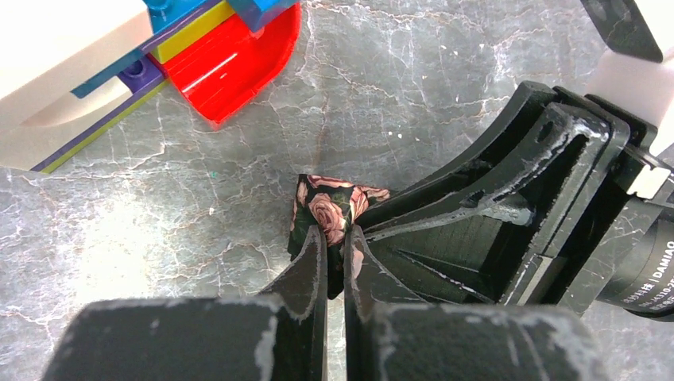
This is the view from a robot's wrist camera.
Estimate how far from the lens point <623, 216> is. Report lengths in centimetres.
10.4 centimetres
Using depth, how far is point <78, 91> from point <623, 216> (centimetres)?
17.4 centimetres
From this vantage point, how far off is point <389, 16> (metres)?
0.218 metres
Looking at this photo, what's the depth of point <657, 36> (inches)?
4.3 inches
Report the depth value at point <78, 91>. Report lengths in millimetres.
108 millimetres
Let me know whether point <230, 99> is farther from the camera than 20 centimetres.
no
